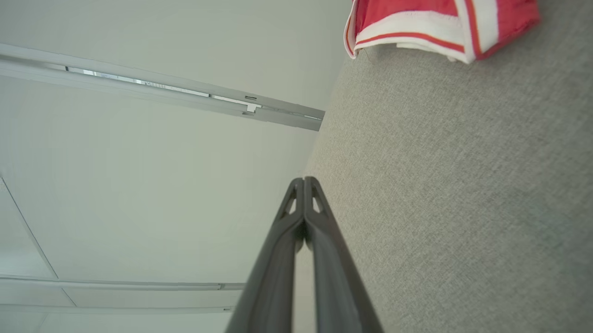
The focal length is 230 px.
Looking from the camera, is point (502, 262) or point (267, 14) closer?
point (502, 262)

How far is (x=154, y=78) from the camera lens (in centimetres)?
55.3

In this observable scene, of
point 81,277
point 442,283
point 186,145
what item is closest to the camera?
point 442,283

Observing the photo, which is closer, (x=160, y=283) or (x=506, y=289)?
(x=506, y=289)

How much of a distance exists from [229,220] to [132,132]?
43.3 cm

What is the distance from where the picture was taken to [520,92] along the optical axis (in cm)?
11.8

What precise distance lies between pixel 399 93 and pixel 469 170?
100 millimetres

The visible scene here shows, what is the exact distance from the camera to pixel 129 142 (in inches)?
25.02

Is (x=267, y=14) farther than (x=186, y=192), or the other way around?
(x=186, y=192)

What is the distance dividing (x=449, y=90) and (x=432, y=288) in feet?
0.456

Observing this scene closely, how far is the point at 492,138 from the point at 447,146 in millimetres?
28

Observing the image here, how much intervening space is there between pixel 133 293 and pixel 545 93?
142.4cm

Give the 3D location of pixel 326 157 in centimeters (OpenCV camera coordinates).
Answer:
(4.6, -1.2, 34.3)

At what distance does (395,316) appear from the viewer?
18.0cm

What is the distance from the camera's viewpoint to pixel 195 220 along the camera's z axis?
829mm

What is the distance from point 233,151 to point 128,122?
0.948ft

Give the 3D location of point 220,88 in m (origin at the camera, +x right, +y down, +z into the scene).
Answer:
(-0.196, -0.203, 0.593)

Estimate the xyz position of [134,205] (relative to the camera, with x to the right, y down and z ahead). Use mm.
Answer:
(-546, 135, 757)

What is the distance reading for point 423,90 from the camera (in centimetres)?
18.2

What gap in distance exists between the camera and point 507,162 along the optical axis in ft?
0.394

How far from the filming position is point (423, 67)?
0.608ft

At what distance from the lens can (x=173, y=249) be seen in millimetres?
902

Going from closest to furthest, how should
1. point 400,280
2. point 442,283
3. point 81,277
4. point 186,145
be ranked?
1. point 442,283
2. point 400,280
3. point 186,145
4. point 81,277
